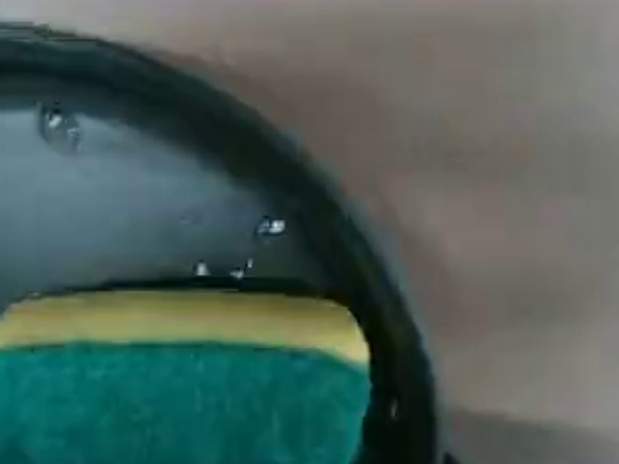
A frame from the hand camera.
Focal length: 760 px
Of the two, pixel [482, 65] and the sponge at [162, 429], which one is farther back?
Pixel [482, 65].
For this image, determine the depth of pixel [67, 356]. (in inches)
Approx. 4.6 inches.
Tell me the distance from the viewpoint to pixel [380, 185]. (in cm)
Approx. 15.4 centimeters.
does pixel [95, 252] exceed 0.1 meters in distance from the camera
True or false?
True.
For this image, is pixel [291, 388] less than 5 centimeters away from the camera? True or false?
False.
